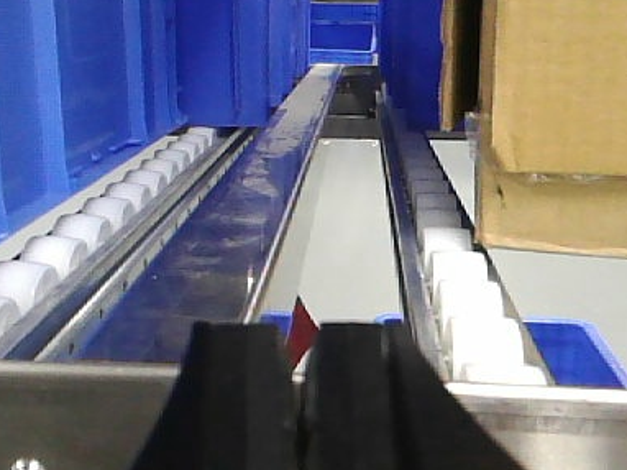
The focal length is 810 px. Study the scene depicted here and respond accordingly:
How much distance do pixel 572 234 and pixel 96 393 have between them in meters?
0.206

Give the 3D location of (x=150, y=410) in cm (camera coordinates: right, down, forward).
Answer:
(-3.9, 4.2, 20.1)

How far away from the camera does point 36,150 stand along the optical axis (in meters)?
0.345

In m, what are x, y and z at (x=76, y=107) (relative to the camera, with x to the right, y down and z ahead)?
(-0.116, -0.062, 0.396)

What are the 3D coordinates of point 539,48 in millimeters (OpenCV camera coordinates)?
(85, -70, 305)

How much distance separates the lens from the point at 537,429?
0.660 feet

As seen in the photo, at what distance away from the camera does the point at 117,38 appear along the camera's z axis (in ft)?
1.518

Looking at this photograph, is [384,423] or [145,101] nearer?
[384,423]

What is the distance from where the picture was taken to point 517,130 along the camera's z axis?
0.315 m

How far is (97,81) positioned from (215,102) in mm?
202

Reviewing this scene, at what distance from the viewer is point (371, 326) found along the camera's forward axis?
11.2 cm

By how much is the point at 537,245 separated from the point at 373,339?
24.2 cm

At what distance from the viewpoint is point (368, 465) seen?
0.086 metres

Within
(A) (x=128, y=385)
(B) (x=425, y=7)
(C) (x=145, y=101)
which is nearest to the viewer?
(A) (x=128, y=385)

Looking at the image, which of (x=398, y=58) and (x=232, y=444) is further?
(x=398, y=58)

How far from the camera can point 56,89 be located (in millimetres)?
350

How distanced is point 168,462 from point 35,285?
245mm

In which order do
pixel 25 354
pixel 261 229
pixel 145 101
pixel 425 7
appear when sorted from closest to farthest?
pixel 25 354
pixel 261 229
pixel 145 101
pixel 425 7

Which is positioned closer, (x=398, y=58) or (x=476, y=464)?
(x=476, y=464)

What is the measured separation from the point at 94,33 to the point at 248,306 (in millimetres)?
201

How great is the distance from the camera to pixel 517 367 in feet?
0.890

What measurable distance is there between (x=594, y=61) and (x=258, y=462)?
0.261 meters

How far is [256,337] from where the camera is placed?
105 mm
